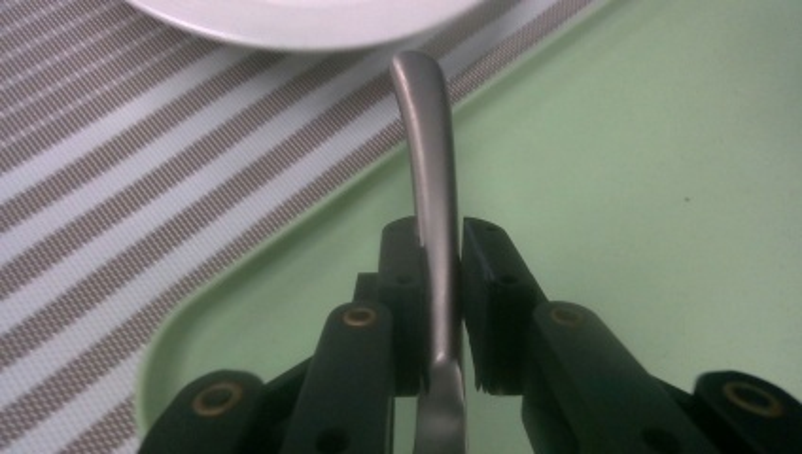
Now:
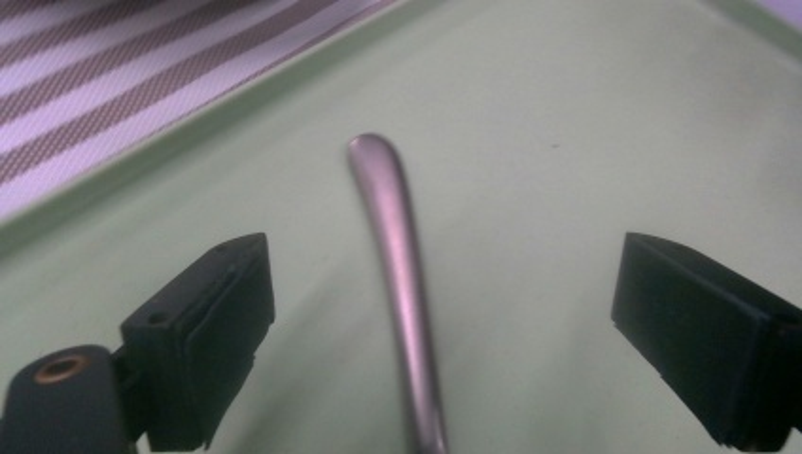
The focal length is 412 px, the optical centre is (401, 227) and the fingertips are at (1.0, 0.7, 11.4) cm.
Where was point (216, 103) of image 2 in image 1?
[389, 148]
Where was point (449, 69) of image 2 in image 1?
[582, 113]
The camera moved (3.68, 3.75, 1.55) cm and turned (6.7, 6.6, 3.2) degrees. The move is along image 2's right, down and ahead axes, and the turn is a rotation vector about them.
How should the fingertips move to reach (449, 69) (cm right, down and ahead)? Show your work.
Same point in image 1: (582, 113)
Lens distortion: small
Corrected for the turn = (582, 113) rotated by (-6.7, -6.6, -3.2) degrees = (519, 159)
Disparity in y = 159 - 69 = 90 px
Pixels from centre = 159 - 227 = -68 px
Depth = (focal length * move down - pixels from centre * move ahead) / disparity = (412 * 3.75 - (-68) * 1.55) / 90 = (1545 - (-105.4)) / 90 = 1650.4 / 90 = 18.3 cm
Right of the camera = (x - centre x) * depth / focal length = (449 - 401) * 18.3 / 412 = 2.1 cm
Down from the camera = (y - centre y) * depth / focal length = (69 - 227) * 18.3 / 412 = -7.0 cm
From the fingertips = (right, down, depth) - fingertips = (2.1, -7.0, 18.3) - (1.0, 0.7, 11.4) = (1.1, -7.7, 6.9) cm
Between the fingers? no
